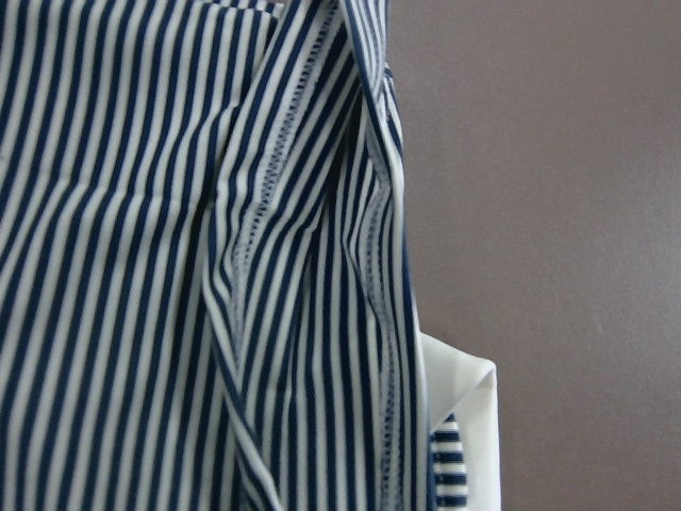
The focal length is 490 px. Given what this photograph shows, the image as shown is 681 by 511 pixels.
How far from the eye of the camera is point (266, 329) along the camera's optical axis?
16.1 cm

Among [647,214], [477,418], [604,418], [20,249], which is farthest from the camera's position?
[647,214]

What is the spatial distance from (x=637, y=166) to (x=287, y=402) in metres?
0.207

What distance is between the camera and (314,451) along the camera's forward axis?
15.6 centimetres

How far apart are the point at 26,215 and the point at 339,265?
10.1 centimetres

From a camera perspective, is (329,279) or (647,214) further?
(647,214)

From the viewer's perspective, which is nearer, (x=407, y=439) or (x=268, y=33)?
(x=407, y=439)

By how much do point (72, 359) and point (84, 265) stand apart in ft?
0.094

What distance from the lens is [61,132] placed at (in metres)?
0.163

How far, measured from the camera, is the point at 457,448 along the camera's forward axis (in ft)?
0.551

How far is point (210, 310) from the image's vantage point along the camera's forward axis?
158mm

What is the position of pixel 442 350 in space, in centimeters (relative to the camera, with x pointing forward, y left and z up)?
(17.2, -3.5, -3.4)

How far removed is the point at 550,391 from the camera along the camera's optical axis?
0.202 m

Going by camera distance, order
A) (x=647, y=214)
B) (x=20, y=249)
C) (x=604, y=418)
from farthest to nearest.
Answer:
(x=647, y=214) > (x=604, y=418) > (x=20, y=249)

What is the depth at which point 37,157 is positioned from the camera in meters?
0.160

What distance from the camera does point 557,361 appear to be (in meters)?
0.206

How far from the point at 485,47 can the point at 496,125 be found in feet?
0.130

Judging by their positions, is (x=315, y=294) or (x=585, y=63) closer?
(x=315, y=294)

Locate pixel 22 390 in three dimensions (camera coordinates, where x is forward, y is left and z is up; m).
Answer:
(0.140, 0.091, -0.039)

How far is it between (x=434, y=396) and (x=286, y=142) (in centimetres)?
10.1

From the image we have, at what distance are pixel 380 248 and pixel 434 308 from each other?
4.4 cm

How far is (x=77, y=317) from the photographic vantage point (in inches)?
5.89

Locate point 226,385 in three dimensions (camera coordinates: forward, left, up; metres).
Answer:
(0.154, 0.036, -0.041)
